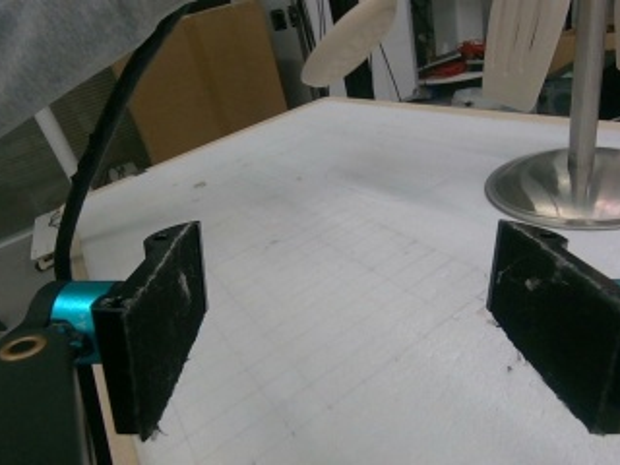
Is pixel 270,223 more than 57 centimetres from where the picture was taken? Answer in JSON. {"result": false}
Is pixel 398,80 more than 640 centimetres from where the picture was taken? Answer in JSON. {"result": false}
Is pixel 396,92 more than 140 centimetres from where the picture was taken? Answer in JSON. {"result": true}
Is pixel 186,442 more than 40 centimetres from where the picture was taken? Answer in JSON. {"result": false}
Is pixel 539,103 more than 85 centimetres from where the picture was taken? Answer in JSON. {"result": true}
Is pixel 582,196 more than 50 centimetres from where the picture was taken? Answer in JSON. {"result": false}
